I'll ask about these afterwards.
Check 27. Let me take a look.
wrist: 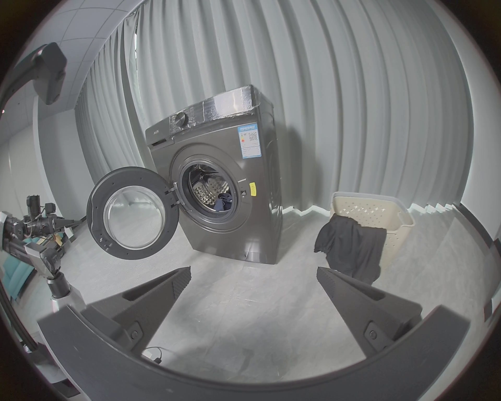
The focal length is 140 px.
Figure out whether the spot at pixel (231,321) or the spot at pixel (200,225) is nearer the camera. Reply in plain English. The nearer one is the spot at pixel (231,321).
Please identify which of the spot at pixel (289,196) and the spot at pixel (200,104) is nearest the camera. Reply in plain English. The spot at pixel (200,104) sits closer.
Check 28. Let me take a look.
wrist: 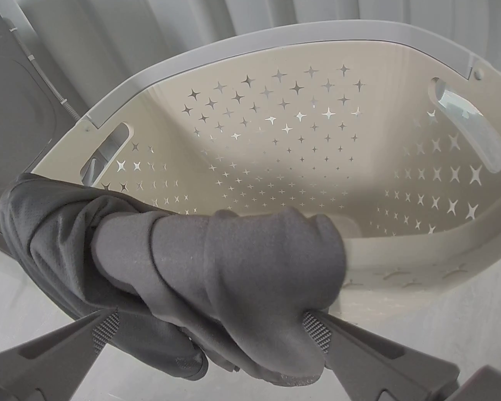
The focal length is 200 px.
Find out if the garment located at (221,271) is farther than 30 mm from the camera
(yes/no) Yes.
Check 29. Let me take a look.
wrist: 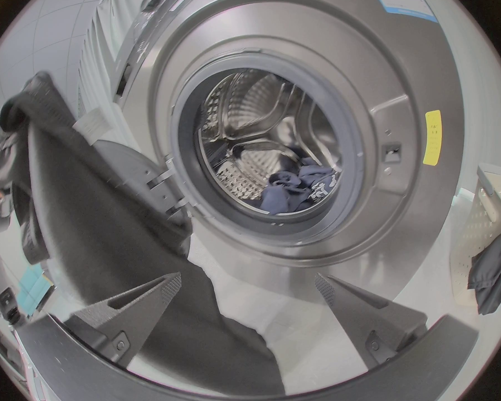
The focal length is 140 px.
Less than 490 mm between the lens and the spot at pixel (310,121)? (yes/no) Yes.
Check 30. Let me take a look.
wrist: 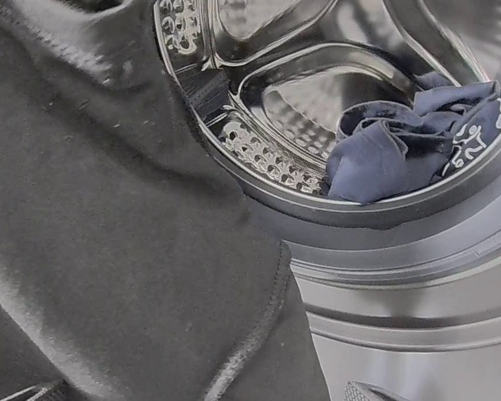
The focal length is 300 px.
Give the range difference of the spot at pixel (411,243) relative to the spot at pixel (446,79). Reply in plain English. Depth difference is -162 mm.
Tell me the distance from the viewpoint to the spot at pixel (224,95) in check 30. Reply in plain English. 507 mm or so.
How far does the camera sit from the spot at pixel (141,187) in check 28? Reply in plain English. Approximately 260 mm.
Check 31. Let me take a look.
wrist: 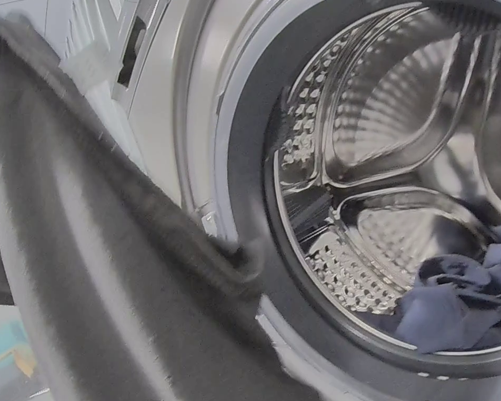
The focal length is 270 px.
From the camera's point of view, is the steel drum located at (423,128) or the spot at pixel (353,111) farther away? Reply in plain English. The spot at pixel (353,111).
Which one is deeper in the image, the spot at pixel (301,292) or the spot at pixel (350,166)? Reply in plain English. Probably the spot at pixel (350,166).
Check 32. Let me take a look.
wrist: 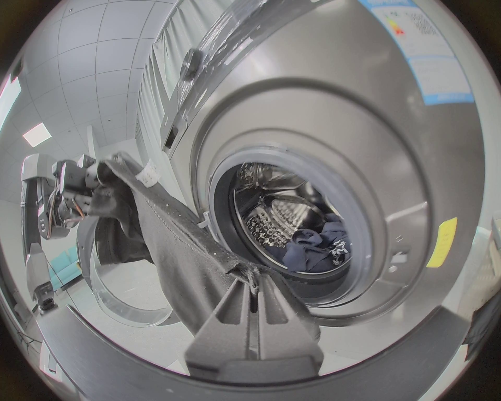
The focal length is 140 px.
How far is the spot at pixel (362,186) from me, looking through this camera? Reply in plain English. Its depth is about 107 mm.
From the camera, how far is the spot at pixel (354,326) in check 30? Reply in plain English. Looks like 234 mm.
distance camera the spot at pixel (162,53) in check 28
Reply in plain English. 502 mm, roughly.
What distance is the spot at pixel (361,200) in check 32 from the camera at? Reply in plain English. I'd estimate 111 mm.
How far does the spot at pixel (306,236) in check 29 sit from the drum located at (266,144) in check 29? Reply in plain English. My estimate is 353 mm.
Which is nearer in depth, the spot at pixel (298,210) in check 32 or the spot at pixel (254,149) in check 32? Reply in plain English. That would be the spot at pixel (254,149) in check 32.
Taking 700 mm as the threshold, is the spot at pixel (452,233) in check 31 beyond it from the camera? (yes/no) No.
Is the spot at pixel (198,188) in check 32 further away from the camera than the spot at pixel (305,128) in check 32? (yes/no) Yes.
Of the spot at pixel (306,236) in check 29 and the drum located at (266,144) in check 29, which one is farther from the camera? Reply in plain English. The drum located at (266,144) in check 29 is the more distant one.
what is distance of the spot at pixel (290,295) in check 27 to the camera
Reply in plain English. It's roughly 562 mm from the lens.
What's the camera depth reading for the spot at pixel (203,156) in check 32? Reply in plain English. Depth: 261 mm.
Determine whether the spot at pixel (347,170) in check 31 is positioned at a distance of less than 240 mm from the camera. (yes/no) No.
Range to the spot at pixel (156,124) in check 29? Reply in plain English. Somewhere near 249 mm.
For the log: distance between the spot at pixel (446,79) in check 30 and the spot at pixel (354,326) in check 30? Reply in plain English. approx 321 mm
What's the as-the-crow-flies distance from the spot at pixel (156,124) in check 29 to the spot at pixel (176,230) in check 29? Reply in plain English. approx 247 mm
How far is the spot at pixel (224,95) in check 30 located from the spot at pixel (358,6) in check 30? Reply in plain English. Just about 252 mm.
